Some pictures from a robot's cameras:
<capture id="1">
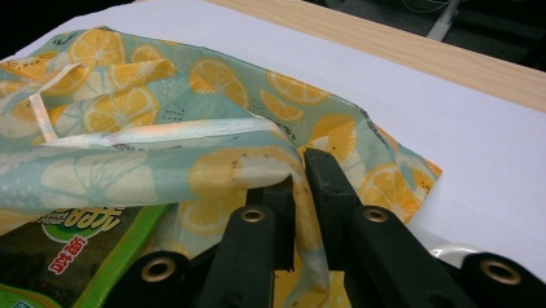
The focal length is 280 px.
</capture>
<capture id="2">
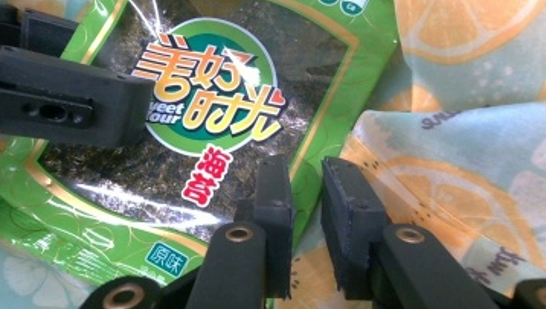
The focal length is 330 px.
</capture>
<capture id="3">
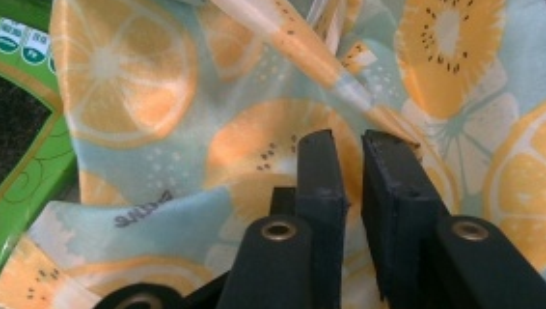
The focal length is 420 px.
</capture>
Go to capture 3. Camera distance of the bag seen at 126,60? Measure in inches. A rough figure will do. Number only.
4
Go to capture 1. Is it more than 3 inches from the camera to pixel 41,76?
yes
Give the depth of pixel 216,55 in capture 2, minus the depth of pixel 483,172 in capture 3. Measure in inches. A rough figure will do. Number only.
1
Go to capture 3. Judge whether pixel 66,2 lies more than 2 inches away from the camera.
yes
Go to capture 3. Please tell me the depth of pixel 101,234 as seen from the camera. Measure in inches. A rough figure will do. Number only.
3
